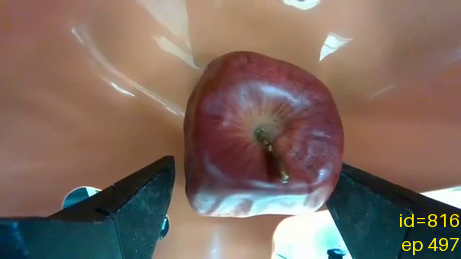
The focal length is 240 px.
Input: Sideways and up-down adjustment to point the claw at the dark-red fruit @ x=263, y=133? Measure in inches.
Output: right: 0.0 inches, up: 1.1 inches
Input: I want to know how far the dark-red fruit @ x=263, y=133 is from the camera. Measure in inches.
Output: about 3.1 inches
